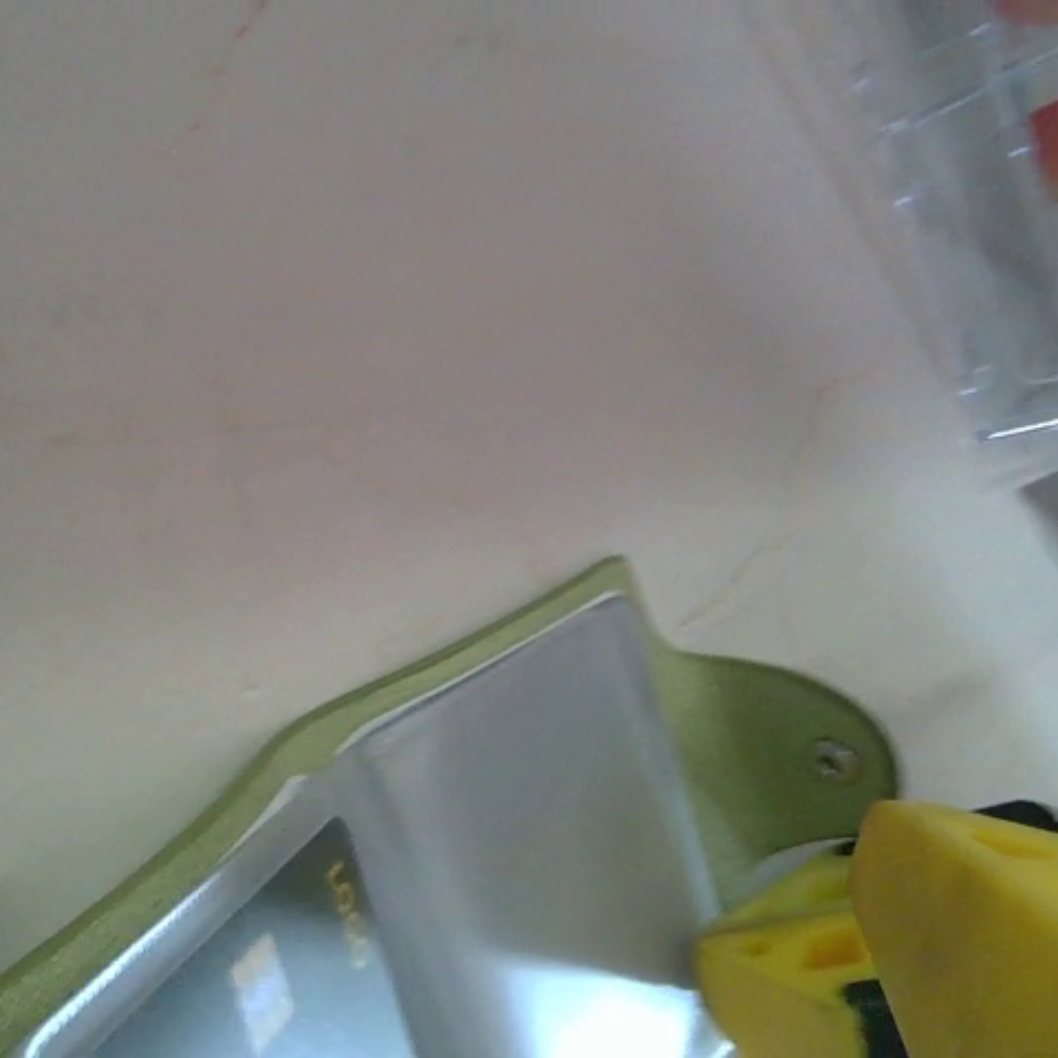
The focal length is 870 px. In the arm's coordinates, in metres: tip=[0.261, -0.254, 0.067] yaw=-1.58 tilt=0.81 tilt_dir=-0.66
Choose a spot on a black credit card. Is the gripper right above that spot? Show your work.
Black credit card: pixel (292, 979)
Spot straight below the gripper: (248, 799)
Offset right in the picture ≈ 0.008 m
Offset up in the picture ≈ -0.028 m
Picture right, in the arm's axes = (cos(yaw), sin(yaw)) = (cos(-1.58), sin(-1.58)) = (-0.009, -1.000)
Picture up, in the arm's axes = (-sin(yaw), cos(yaw)) = (1.000, -0.009)
Move = offset right × picture right + offset up × picture up = 0.008 × (-0.009, -1.000) + (-0.028) × (1.000, -0.009) = (-0.028, -0.008) m
Goal = tip + move = (0.261, -0.254) + (-0.028, -0.008) = (0.233, -0.262) m
Distance to move = √((-0.028)² + (-0.008)²) = 0.029 m
Lined up (within 0.02 m)? 0.029 ≥ 0.02, so no
